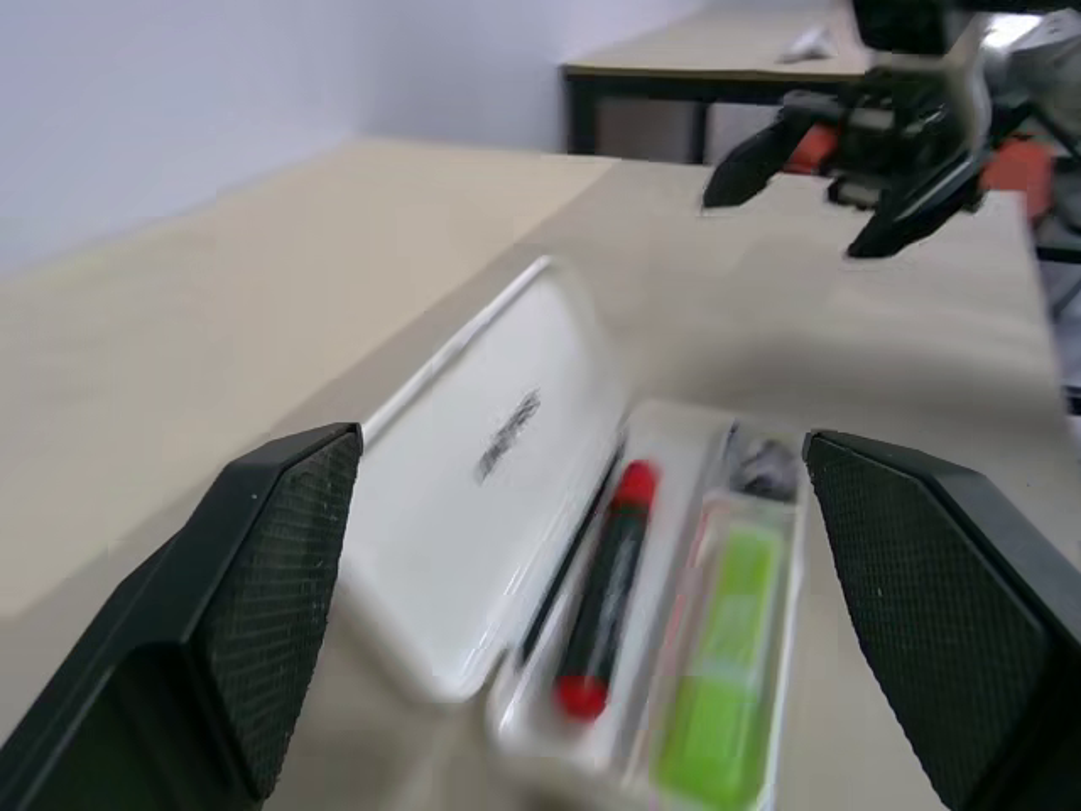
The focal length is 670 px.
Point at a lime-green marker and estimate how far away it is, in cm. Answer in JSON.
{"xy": [711, 764], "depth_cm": 19.4}
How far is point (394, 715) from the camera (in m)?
0.215
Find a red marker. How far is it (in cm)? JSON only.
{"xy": [586, 666], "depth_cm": 20.9}
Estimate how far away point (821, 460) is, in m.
0.100
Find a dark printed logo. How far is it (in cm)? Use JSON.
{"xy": [509, 435], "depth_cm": 25.1}
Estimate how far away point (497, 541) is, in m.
0.235
